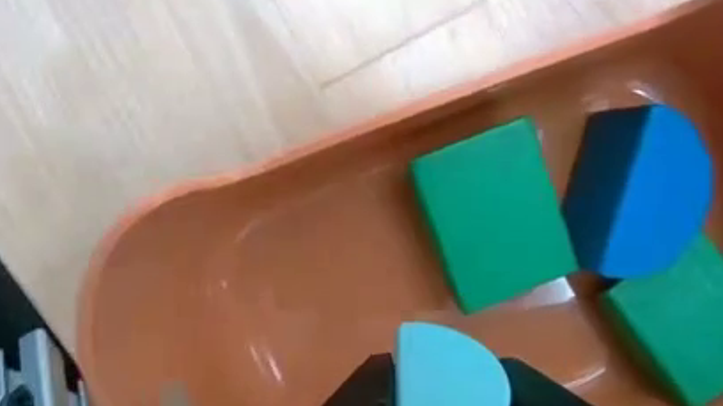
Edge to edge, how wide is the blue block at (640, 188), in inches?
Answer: 1.3 inches.
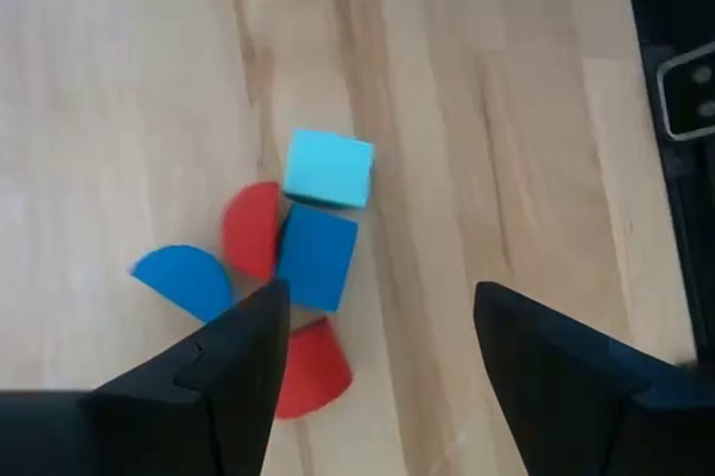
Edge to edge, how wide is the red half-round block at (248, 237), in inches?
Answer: 0.8 inches.
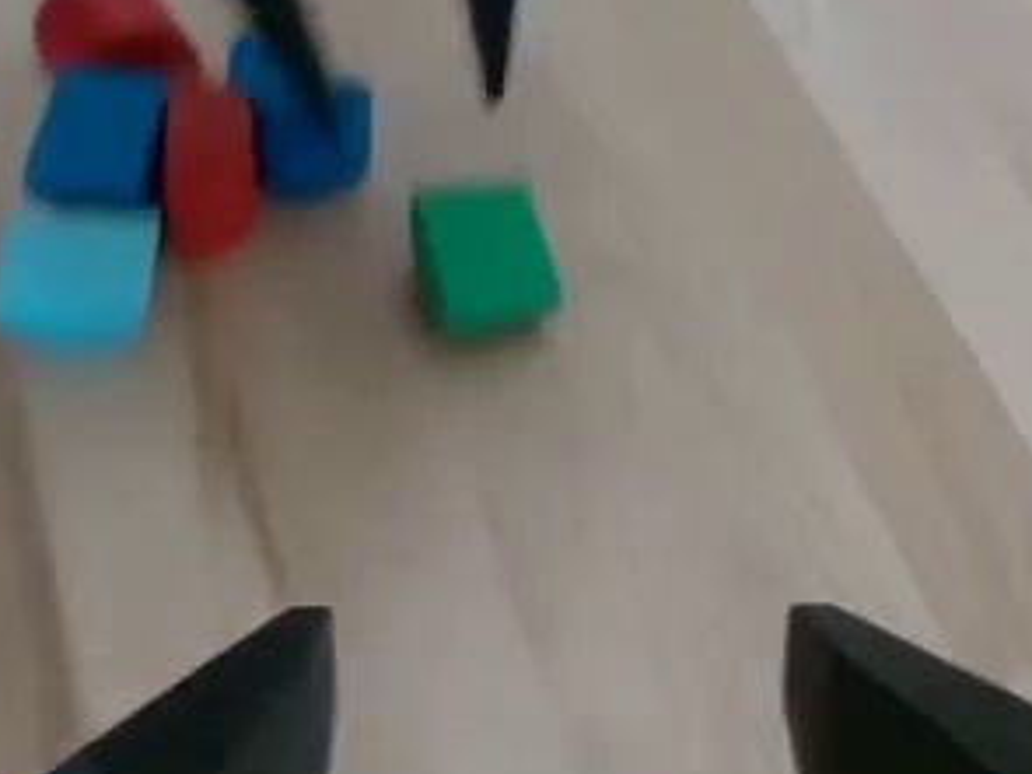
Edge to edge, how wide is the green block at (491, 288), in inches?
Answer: 1.2 inches.
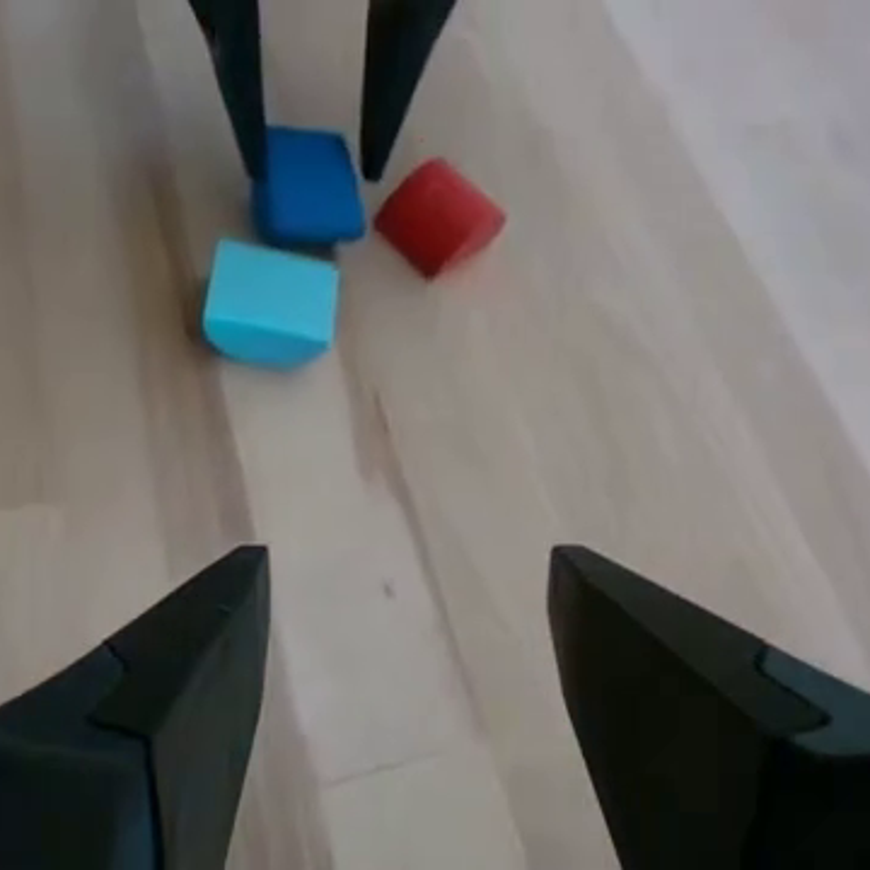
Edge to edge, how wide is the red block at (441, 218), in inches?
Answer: 1.3 inches.
